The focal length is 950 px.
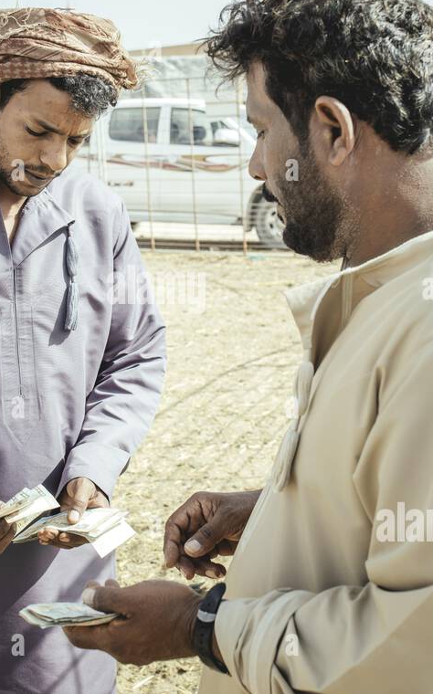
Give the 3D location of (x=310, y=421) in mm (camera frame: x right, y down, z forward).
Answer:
(144, 114, 1483)

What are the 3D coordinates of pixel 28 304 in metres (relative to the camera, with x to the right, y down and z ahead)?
(-0.45, -0.10, 2.26)

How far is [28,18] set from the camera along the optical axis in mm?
2217

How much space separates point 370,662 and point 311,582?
22cm

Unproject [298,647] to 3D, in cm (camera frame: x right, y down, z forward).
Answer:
(11, 42, 134)

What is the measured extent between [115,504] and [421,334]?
426cm

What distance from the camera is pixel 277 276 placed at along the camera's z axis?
12.1 m

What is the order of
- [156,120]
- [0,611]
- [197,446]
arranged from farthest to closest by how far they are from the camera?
[156,120] → [197,446] → [0,611]

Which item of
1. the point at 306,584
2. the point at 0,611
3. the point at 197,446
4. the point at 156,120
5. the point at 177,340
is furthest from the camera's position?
the point at 156,120

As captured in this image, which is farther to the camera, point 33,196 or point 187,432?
point 187,432

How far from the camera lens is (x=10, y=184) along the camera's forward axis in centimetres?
227

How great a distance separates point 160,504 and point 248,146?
9509mm

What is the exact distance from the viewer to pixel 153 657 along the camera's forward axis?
5.25 ft

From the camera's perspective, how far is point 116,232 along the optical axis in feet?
8.28

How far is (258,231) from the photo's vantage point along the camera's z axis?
14208 millimetres

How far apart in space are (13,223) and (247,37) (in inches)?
37.8

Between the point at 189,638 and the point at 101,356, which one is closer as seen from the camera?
the point at 189,638

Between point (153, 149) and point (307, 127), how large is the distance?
1340cm

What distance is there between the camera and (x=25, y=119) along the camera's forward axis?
2.23 m

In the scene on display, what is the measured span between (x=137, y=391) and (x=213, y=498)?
48cm

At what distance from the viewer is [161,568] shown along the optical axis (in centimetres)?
453

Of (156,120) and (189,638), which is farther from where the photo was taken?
(156,120)

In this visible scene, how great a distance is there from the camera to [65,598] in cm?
233
